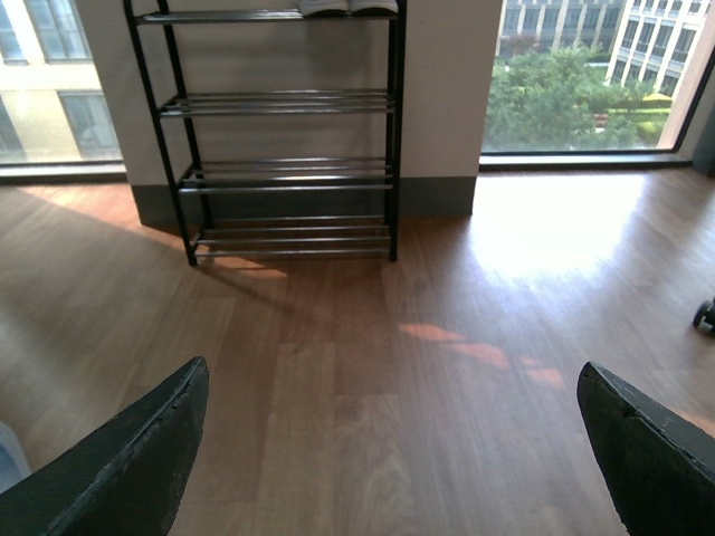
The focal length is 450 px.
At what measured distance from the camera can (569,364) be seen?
2.598 feet

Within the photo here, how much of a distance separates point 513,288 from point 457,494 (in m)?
0.513

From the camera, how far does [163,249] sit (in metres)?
1.147

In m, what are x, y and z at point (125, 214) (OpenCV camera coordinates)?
(-0.693, -0.175, 1.321)

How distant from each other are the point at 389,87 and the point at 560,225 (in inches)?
23.88

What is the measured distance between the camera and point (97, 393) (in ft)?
2.425

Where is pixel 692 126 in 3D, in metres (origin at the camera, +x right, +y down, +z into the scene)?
(1.170, -0.514, 1.543)

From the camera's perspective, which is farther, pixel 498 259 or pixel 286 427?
pixel 498 259

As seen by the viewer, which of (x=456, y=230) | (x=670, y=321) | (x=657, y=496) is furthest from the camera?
(x=456, y=230)

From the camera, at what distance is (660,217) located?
1.278 meters

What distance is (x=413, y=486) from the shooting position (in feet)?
1.995

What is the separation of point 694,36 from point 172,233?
1.718m

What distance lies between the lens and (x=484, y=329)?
87.1 cm

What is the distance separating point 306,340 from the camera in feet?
2.795

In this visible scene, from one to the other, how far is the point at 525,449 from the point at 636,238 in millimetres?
797

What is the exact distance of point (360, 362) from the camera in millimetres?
803

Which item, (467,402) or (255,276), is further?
(255,276)

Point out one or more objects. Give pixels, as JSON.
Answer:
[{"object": "four-tier shoe rack", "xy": [278, 103]}]
